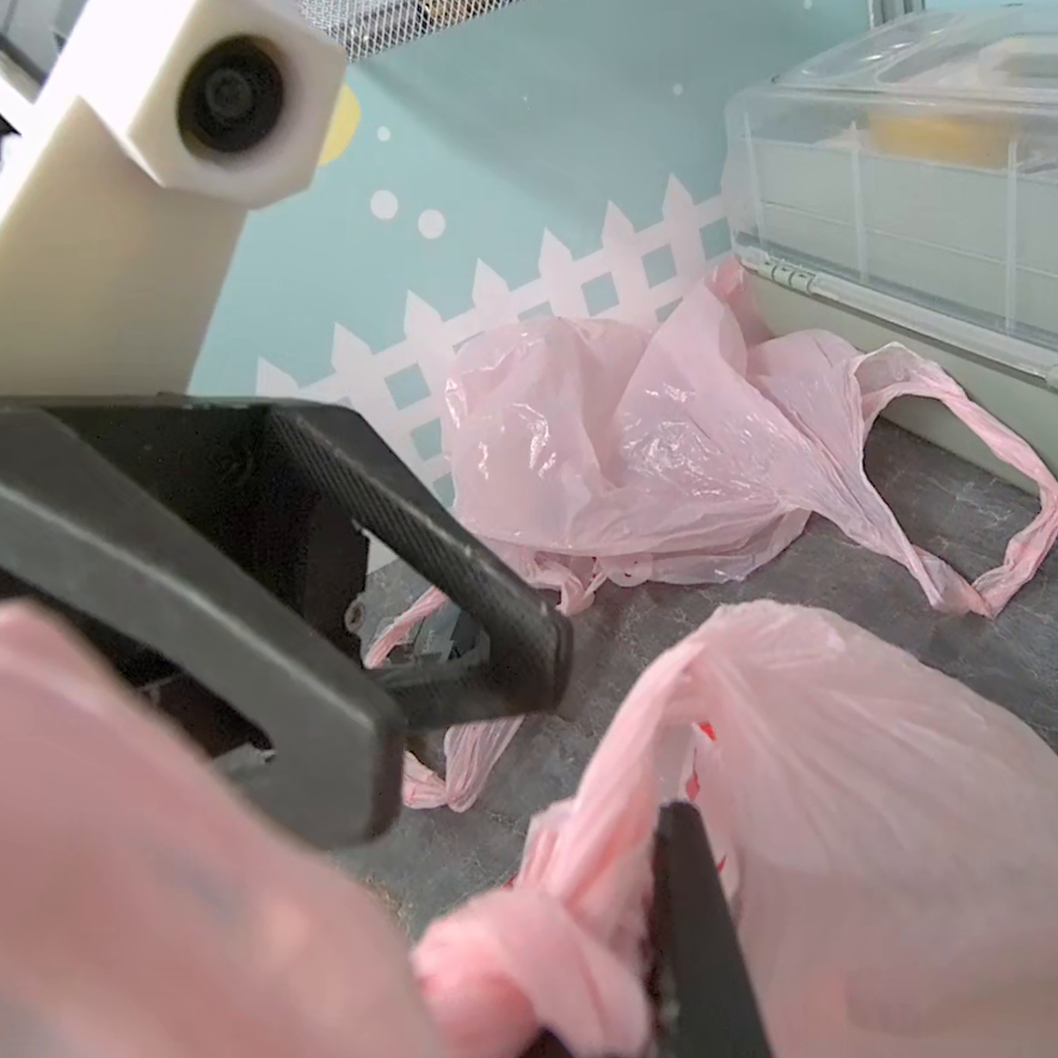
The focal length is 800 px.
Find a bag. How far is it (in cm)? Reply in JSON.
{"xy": [647, 455], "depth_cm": 54.3}
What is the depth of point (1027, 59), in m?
0.448
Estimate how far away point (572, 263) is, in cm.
68.1
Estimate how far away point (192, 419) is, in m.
0.145
